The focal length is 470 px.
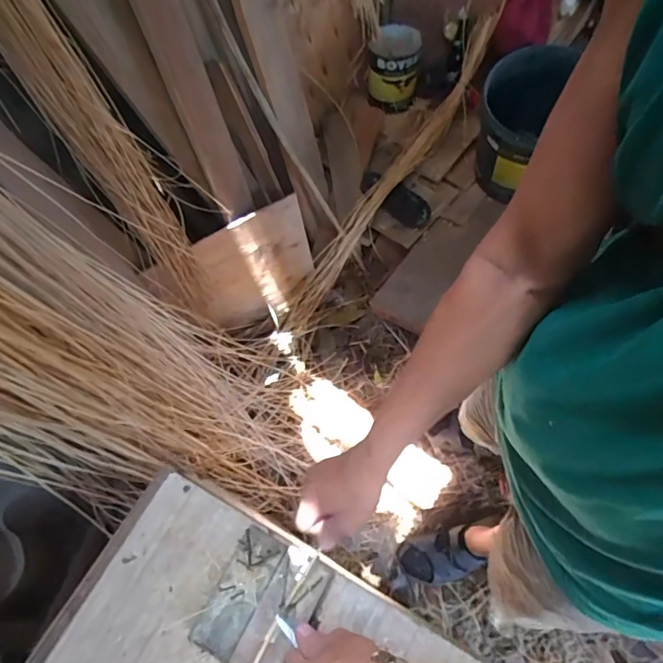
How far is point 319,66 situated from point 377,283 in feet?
2.055

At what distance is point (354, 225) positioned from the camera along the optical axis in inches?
53.43

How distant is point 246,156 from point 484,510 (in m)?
1.122

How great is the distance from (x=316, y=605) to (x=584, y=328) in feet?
1.300

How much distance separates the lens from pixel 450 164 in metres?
1.404

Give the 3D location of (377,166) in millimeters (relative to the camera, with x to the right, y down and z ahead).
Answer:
(135, -483, 1379)

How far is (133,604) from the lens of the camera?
54.5cm

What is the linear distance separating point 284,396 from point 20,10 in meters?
0.954

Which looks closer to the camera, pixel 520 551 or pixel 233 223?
pixel 520 551

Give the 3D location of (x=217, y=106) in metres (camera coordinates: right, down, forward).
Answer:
(-0.274, -0.541, 1.131)

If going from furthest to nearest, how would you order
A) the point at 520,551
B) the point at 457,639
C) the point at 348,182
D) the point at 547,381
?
the point at 348,182, the point at 457,639, the point at 520,551, the point at 547,381

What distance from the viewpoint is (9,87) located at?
79.1 centimetres

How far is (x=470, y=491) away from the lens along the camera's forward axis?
1225 mm

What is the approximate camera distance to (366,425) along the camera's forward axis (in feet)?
4.384

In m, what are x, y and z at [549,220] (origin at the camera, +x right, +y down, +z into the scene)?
(0.144, -0.074, 0.312)

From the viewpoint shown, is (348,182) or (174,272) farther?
(348,182)

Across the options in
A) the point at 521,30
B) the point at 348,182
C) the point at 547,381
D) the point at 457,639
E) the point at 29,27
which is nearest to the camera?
the point at 547,381

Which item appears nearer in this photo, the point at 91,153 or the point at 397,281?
the point at 91,153

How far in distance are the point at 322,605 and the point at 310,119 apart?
3.881ft

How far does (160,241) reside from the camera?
1.039 m

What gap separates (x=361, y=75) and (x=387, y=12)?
0.184 metres

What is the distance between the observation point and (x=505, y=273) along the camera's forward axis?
0.371 meters

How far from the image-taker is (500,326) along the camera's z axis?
38.9cm
